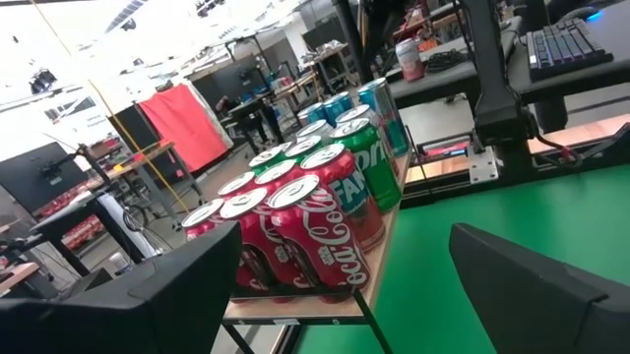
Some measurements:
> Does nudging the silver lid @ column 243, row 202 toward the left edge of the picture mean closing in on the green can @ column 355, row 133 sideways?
no
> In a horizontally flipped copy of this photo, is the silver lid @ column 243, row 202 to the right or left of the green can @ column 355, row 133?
right
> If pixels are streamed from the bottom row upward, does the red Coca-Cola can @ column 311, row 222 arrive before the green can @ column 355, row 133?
yes
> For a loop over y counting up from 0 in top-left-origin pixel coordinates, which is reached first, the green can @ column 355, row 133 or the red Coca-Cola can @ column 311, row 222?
the green can
